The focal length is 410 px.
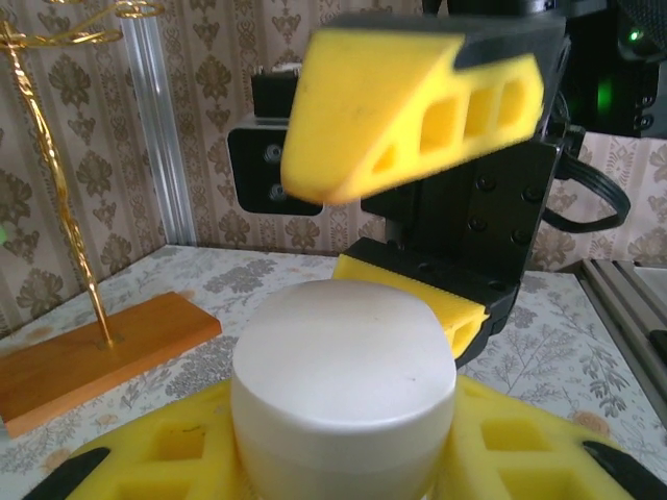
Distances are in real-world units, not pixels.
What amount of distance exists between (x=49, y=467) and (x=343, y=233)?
1.703ft

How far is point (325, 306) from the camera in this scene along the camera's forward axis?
0.257 ft

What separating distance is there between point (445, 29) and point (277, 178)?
11.5 centimetres

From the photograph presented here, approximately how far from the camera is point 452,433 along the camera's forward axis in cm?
6.4

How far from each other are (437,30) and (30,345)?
58.2 cm

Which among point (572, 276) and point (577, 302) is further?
point (572, 276)

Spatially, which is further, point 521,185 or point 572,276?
point 572,276

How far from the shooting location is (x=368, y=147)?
7.1 centimetres

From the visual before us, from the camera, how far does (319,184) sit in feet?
0.240

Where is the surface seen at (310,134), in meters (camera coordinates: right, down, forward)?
(-0.005, -0.022, 0.077)

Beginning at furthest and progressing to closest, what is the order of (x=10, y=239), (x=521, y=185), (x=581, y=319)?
(x=10, y=239)
(x=581, y=319)
(x=521, y=185)

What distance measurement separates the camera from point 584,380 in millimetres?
385

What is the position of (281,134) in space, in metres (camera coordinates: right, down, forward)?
(-0.023, -0.049, 0.171)

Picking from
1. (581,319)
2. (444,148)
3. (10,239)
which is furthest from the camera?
(10,239)

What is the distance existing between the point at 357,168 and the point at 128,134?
0.743 metres

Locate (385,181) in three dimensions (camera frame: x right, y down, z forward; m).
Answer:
(0.009, -0.013, 0.076)

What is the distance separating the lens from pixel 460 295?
0.140m

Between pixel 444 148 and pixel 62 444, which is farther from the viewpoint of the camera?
pixel 62 444

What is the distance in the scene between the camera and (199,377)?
415 millimetres

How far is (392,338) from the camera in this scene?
70 millimetres

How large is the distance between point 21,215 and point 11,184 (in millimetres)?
40

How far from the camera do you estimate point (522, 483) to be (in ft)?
0.180

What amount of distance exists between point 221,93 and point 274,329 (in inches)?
28.06
